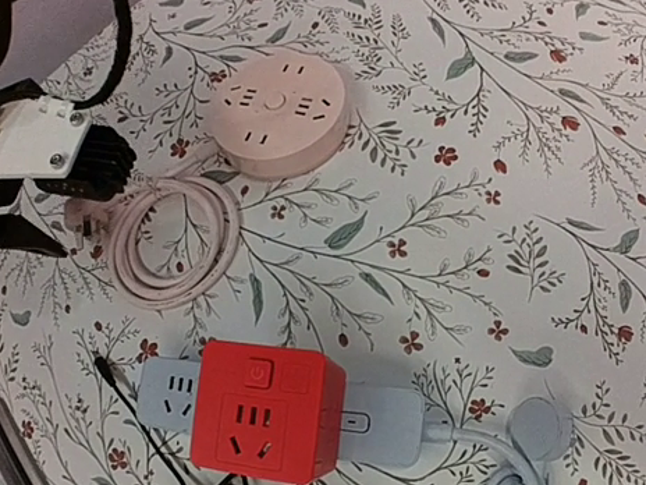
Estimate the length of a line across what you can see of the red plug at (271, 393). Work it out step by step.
True size ~ 5.6 cm
Opposite edges: (261, 476), (277, 349)
Size in the image = sqrt((277 - 261)**2 + (476 - 349)**2) = 128 px
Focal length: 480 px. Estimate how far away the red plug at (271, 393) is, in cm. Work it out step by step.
Depth = focal length * true size / size in the image = 480 * 5.6 / 128 = 21.0 cm
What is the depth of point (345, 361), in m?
0.290
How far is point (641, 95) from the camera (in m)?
0.332
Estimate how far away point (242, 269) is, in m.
0.310
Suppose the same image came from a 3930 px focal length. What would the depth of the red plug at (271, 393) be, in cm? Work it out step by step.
Depth = focal length * true size / size in the image = 3930 * 5.6 / 128 = 171.9 cm
